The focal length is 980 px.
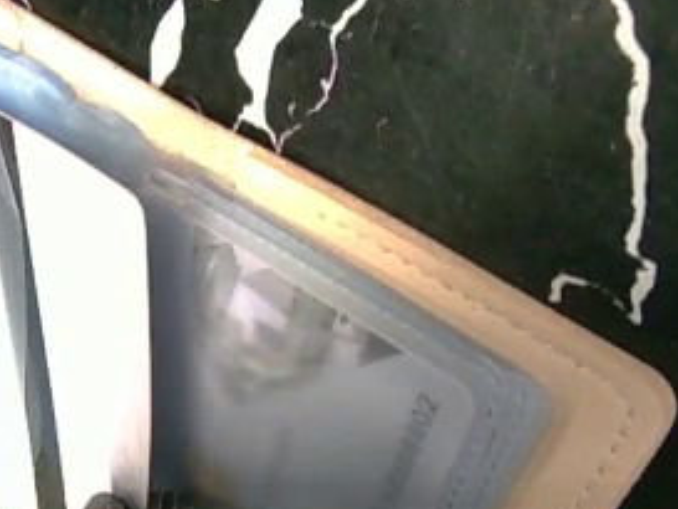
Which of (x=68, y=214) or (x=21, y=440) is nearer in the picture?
(x=68, y=214)

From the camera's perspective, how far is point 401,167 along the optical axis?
116 millimetres

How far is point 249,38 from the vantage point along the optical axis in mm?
123

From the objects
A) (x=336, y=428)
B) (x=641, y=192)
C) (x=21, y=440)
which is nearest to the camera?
(x=641, y=192)

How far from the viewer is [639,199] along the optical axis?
0.337ft

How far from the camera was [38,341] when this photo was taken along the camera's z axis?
0.514 feet

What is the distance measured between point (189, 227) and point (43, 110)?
0.030 metres

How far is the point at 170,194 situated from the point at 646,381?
6.2 centimetres

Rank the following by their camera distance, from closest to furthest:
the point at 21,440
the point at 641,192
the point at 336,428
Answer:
the point at 641,192
the point at 336,428
the point at 21,440

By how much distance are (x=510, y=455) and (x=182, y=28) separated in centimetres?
6.6

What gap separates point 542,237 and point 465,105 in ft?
0.053

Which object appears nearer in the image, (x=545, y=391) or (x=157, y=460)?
(x=545, y=391)

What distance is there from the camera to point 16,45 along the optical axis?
0.470ft

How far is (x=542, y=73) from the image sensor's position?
0.104 meters

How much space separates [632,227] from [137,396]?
0.233 feet

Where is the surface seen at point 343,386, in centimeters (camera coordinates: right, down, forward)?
(0.0, 1.6, 12.0)

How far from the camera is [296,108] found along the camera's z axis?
0.399ft

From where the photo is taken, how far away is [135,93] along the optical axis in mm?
133

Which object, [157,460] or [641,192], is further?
[157,460]

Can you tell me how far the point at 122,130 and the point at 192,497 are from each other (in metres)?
0.052

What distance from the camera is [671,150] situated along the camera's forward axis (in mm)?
100

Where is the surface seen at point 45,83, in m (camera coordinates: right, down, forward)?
(-0.042, -0.024, 0.139)

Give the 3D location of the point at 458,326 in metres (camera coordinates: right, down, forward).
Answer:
(0.013, 0.008, 0.114)
